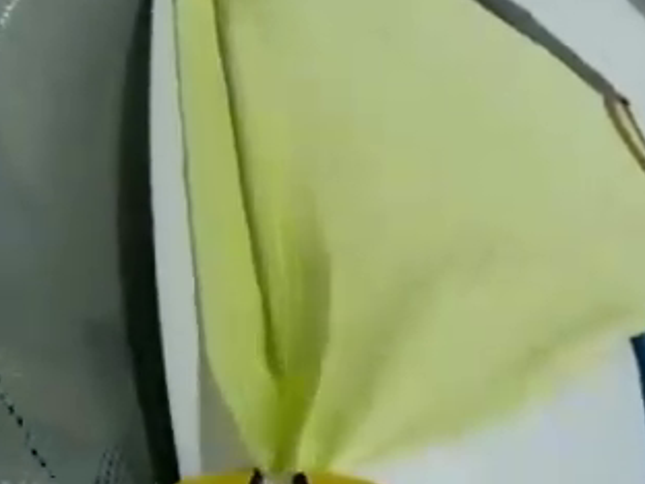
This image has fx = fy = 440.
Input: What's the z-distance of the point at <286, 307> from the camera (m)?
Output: Its depth is about 0.16 m.
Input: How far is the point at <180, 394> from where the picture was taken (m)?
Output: Approximately 0.13 m.
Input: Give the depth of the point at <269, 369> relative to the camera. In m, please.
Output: It's 0.15 m away.
